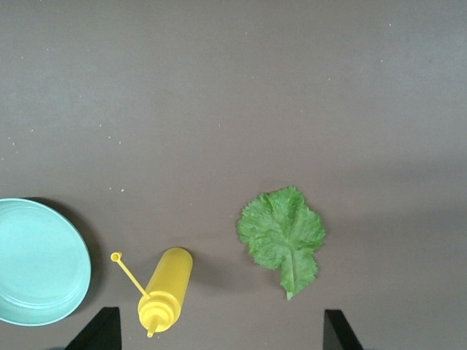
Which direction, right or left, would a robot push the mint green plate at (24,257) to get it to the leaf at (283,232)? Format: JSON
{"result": "right"}
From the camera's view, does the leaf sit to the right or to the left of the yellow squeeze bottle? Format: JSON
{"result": "right"}
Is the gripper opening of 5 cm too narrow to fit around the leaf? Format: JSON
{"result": true}
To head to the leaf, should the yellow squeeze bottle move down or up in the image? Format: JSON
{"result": "up"}
